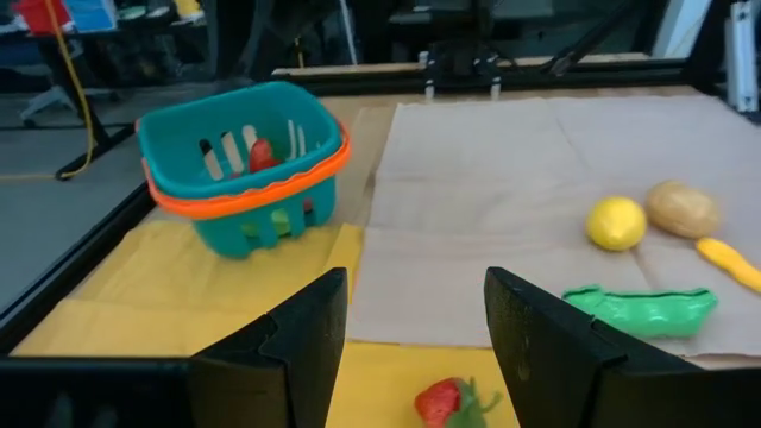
The remaining forward travel before the fingers are even with the yellow cloth located at column 168, row 297 is 0.18 m.
Laterally, the beige cloth located at column 497, row 170 lies away from the gripper tips by 0.12 m to the right.
Lining my fingers up with the yellow cloth located at column 168, row 297 takes a sideways move of 0.19 m to the left.
The approach-axis offset between the TCP and the beige cloth located at column 497, row 170 is 0.34 m.
